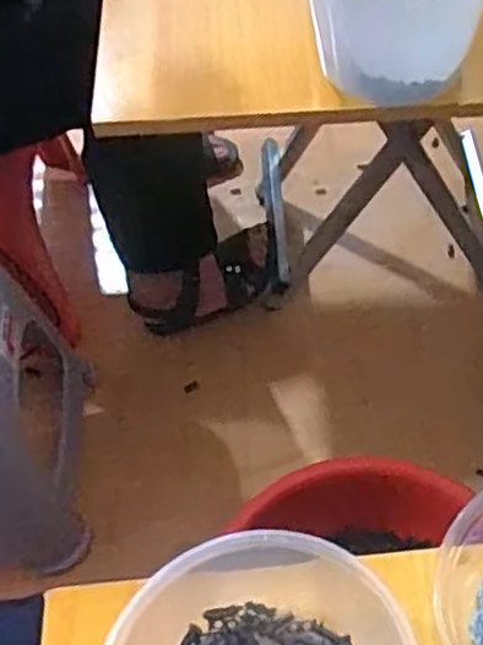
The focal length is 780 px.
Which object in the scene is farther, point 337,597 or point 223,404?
point 223,404

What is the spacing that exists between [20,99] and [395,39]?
496mm

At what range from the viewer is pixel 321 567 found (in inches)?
16.61

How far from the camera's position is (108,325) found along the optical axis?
3.954 feet

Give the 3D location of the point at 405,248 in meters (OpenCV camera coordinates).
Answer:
(0.293, -0.131, 1.368)

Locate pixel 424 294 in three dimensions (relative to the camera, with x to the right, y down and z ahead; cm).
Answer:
(28.2, -4.2, 116.8)

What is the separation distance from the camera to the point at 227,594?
41.2 cm

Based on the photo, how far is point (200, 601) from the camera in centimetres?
40.9

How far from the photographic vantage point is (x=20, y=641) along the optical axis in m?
0.430

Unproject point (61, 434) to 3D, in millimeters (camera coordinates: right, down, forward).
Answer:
(-241, 156, 1103)

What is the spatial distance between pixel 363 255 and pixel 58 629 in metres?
0.866

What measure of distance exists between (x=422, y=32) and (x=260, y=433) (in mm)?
610

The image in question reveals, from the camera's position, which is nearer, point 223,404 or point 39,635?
point 39,635

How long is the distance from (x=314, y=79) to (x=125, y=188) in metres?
0.383

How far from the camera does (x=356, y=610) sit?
1.333 ft

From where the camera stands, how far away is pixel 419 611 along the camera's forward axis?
0.401 meters

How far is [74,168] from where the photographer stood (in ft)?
4.634

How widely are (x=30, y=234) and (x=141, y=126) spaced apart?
0.452 metres

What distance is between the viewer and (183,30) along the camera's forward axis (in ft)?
2.522

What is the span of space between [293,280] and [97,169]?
329 mm
